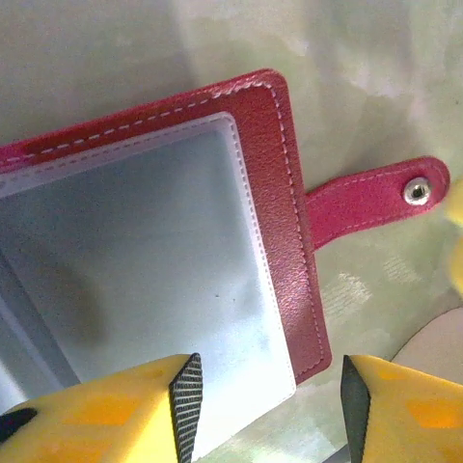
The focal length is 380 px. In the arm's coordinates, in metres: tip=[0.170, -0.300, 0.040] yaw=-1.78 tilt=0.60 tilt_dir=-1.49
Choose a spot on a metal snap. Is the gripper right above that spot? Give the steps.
Metal snap: at (418, 190)
Spot straight below the gripper: (239, 318)
Offset right in the image ≈ 0.068 m
Offset up in the image ≈ 0.030 m
Image right, in the arm's axes = (cos(yaw), sin(yaw)) = (cos(-1.78), sin(-1.78)) = (-0.208, -0.978)
Image up, in the arm's axes = (-sin(yaw), cos(yaw)) = (0.978, -0.208)
Move = offset right × image right + offset up × image up = 0.068 × (-0.208, -0.978) + 0.030 × (0.978, -0.208) = (0.015, -0.073) m
Target = tip + move = (0.170, -0.300) + (0.015, -0.073) = (0.185, -0.373) m
Length of the move = √(0.015² + (-0.073)²) = 0.075 m
Lined up (within 0.02 m)? 0.075 ≥ 0.02, so no
